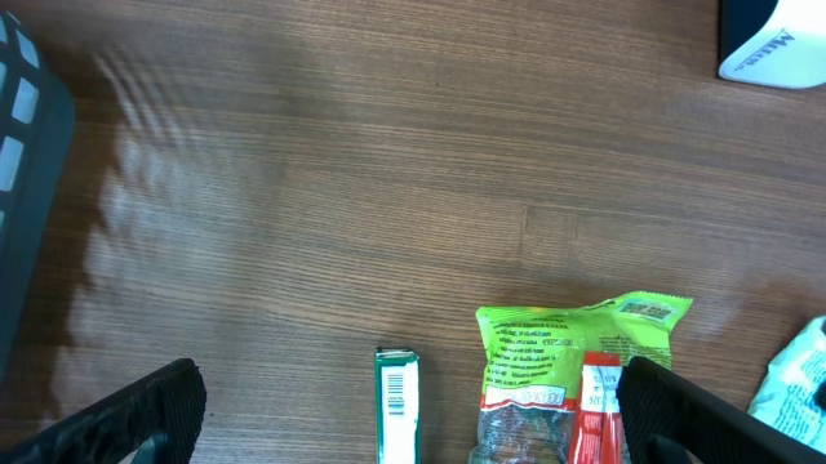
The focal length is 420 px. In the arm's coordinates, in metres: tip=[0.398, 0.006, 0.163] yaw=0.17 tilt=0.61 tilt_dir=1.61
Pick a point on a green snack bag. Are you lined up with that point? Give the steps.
Green snack bag: pixel (537, 339)
Spot straight below the gripper: (386, 324)
Error right in the image ≈ 0.086 m
Error up in the image ≈ -0.006 m
Image right, in the arm's axes = (cos(yaw), sin(yaw)) = (cos(0.17), sin(0.17)) = (0.986, 0.169)
Image up, in the arm's axes = (-sin(yaw), cos(yaw)) = (-0.169, 0.986)
Move = error right × image right + error up × image up = 0.086 × (0.986, 0.169) + (-0.006) × (-0.169, 0.986) = (0.086, 0.009) m
Goal = tip + move = (0.398, 0.006) + (0.086, 0.009) = (0.484, 0.015) m
Distance to move = √(0.086² + 0.009²) = 0.086 m
Lined up (within 0.02 m)? 0.086 ≥ 0.02, so no
